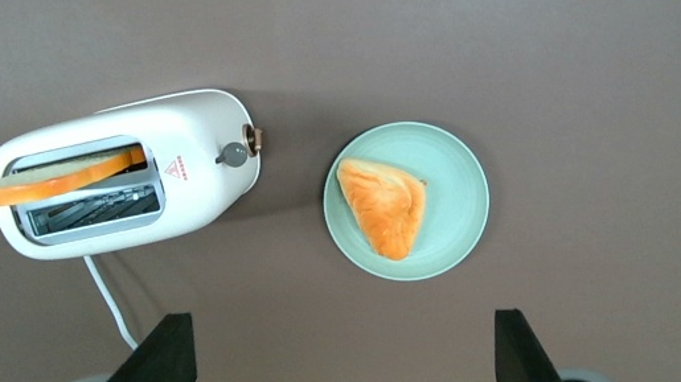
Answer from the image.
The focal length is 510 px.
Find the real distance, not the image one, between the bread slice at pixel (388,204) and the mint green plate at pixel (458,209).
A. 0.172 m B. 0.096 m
B
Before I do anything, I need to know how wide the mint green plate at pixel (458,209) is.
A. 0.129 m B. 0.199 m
B
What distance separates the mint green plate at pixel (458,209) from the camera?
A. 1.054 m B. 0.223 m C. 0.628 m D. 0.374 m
C
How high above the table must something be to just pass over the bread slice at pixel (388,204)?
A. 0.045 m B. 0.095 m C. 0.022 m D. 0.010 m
A
